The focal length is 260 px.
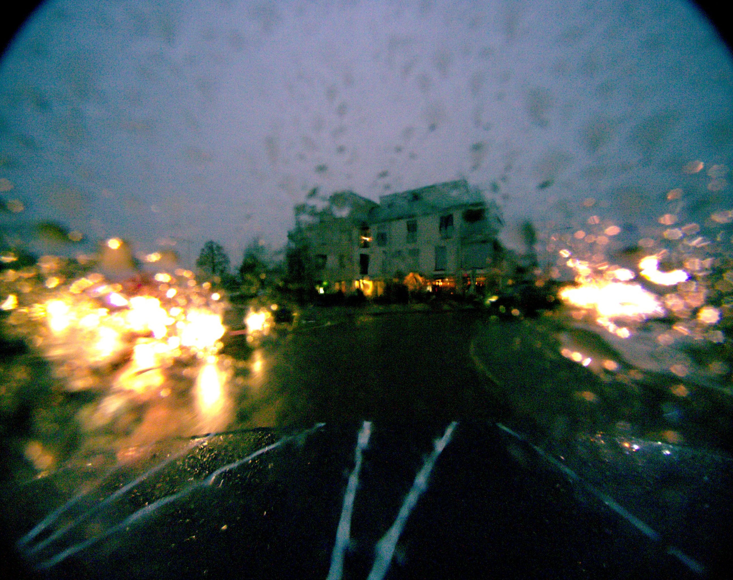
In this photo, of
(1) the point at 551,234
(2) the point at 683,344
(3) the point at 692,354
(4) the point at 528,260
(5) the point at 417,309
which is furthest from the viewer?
(4) the point at 528,260

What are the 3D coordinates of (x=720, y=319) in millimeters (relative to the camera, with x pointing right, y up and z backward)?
(5274, -395, -3844)

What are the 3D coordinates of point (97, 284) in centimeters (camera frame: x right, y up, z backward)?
(-5562, 176, -5300)

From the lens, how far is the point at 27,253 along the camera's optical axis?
14716 mm

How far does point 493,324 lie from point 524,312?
284cm

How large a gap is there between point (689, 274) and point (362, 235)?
88.0m

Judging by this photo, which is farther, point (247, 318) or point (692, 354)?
point (247, 318)

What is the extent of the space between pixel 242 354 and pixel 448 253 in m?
22.6

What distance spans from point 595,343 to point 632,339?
36.6 inches

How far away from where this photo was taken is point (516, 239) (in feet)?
145

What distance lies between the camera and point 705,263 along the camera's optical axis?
60453mm

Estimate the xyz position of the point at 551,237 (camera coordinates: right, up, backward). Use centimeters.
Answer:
(2119, 637, -2970)

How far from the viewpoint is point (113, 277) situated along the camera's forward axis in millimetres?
54970

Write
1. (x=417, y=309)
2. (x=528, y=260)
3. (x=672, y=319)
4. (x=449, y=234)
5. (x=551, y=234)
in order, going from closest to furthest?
(x=672, y=319), (x=417, y=309), (x=449, y=234), (x=551, y=234), (x=528, y=260)

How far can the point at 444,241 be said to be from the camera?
2599 cm

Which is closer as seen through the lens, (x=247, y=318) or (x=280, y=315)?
(x=247, y=318)

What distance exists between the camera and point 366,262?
3080cm

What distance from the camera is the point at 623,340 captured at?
624 centimetres

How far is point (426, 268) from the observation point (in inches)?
1066

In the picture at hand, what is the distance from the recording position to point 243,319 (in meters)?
7.39

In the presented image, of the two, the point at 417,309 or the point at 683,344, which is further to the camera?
the point at 417,309

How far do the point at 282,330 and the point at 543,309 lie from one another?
40.6 ft

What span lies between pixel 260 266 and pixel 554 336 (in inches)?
1249
